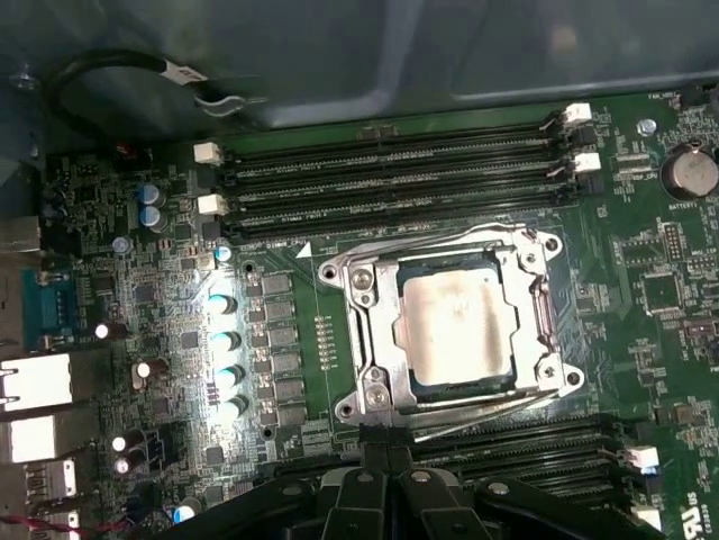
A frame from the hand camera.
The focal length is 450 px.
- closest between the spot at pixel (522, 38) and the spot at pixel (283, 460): The spot at pixel (522, 38)
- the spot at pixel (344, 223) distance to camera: 184 mm
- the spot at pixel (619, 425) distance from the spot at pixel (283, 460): 133 mm
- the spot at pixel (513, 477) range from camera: 179 mm
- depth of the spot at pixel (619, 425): 171 mm
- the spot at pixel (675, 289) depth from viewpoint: 192 mm
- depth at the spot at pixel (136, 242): 183 mm
